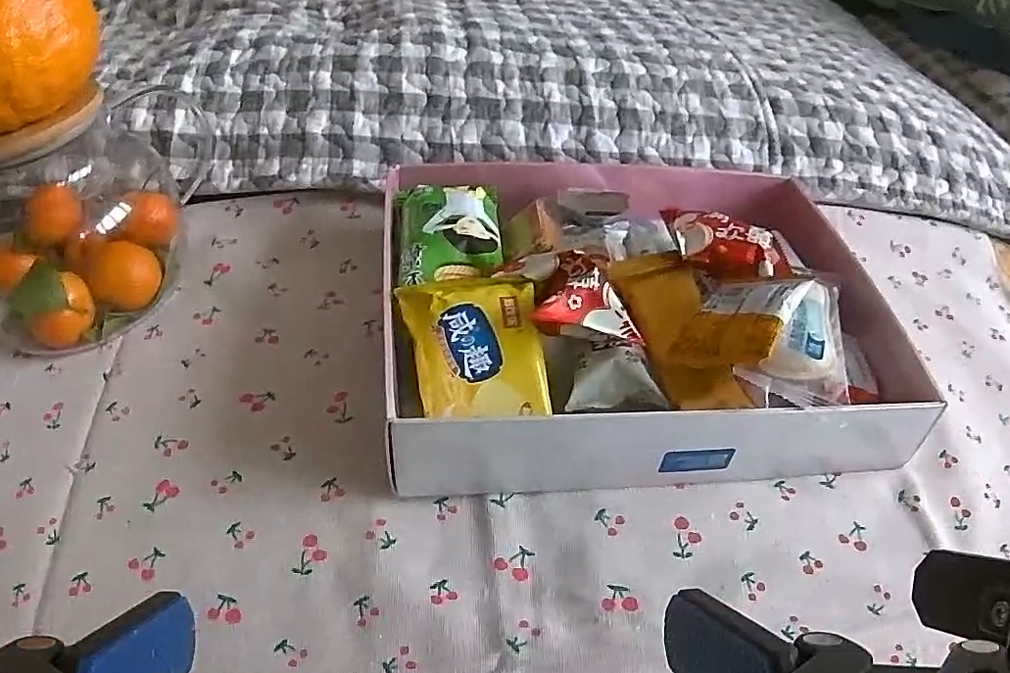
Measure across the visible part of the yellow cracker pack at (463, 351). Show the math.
Actual size ≈ 5.2 cm
Opposite edges: (414, 358), (539, 341)
Size in the image = √((539 − 414)² + (358 − 341)²) = 126 px
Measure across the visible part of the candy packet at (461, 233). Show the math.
Actual size ≈ 5.0 cm
Opposite edges: (398, 235), (501, 233)
Size in the image = √((501 − 398)² + (235 − 233)²) = 103 px
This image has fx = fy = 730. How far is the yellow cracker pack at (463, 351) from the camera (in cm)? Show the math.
Distance = focal length × actual size / size in the image = 730 × 5.2 / 126 = 30.1 cm
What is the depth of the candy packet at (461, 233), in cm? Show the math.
Distance = focal length × actual size / size in the image = 730 × 5.0 / 103 = 35.4 cm
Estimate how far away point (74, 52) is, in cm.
27.8
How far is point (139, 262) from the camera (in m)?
0.36
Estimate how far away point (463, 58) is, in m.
0.43
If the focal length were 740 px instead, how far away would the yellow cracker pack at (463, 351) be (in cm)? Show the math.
Distance = focal length × actual size / size in the image = 740 × 5.2 / 126 = 30.5 cm
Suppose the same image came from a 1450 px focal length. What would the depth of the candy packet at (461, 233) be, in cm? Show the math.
Distance = focal length × actual size / size in the image = 1450 × 5.0 / 103 = 70.4 cm
